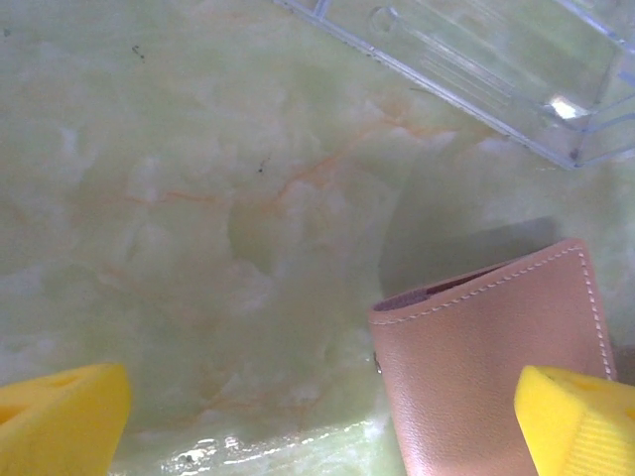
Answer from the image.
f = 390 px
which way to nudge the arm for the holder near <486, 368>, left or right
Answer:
The side of the gripper that the holder near <486, 368> is on is the right.
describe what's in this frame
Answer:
A tan stitched leather wallet or card holder lies on a glossy green marble-patterned surface, with a clear plastic tray-like item at the top right and two yellow gripper fingers at the bottom corners.
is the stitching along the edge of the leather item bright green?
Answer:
No, the stitching is a pale, whitish colour.
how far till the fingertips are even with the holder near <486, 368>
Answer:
Moving straight along its axis, the tool tip reaches the level of the holder near <486, 368> after 7 millimetres.
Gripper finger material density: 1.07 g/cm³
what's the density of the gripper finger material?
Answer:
It's 1.07 g/cm³.
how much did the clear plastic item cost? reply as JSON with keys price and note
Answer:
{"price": null, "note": "can't tell the price from the photo"}
